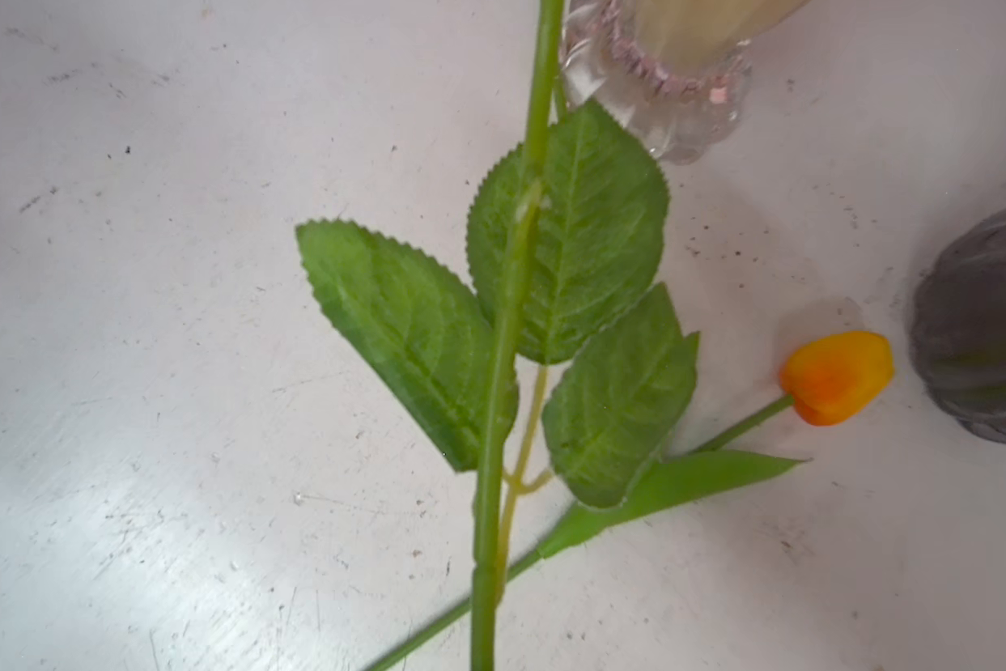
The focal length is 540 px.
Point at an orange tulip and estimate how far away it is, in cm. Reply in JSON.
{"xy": [840, 370], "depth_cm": 23.0}
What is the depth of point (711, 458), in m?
0.25
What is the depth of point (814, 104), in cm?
26.9
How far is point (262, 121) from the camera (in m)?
0.24
